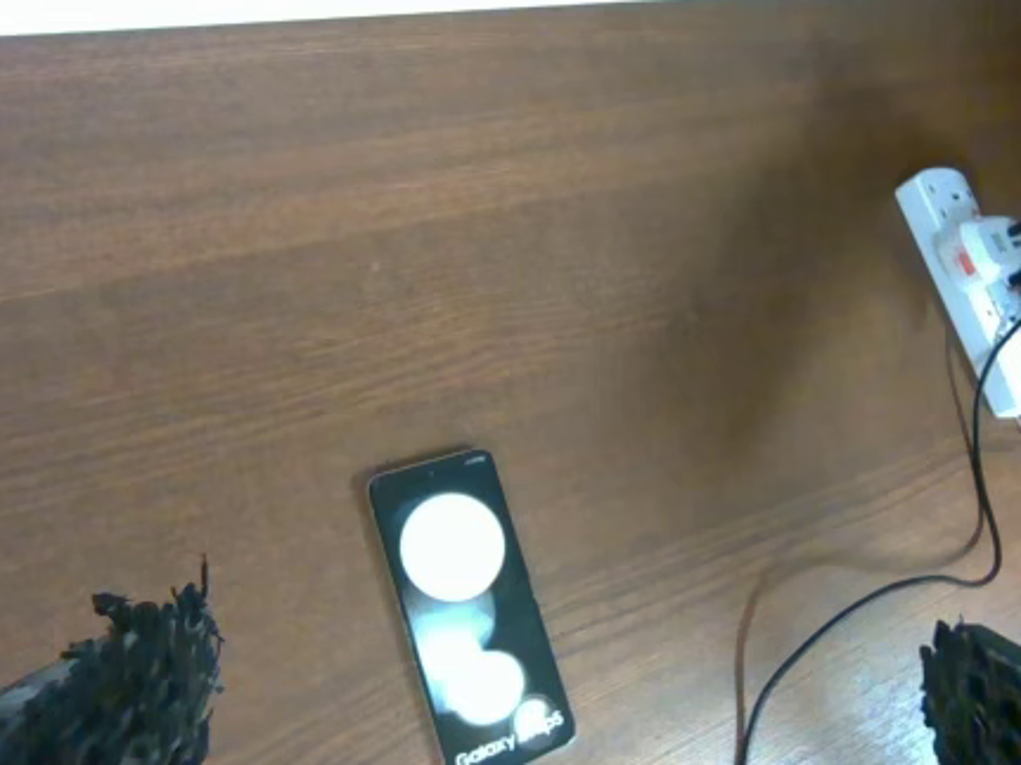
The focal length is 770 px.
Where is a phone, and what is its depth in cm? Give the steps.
Pixel: (503, 718)
Endpoints: (409, 635), (534, 599)
Apparent size = √((534 − 409)² + (635 − 599)²) = 130 px
True size ≈ 6.9 cm
Distance from the camera = focal length × true size ÷ apparent size = 770 × 6.9 ÷ 130 = 40.9 cm
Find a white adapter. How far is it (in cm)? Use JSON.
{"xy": [972, 254], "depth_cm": 56.8}
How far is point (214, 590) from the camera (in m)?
0.370
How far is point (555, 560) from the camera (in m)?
0.438
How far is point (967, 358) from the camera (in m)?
0.610
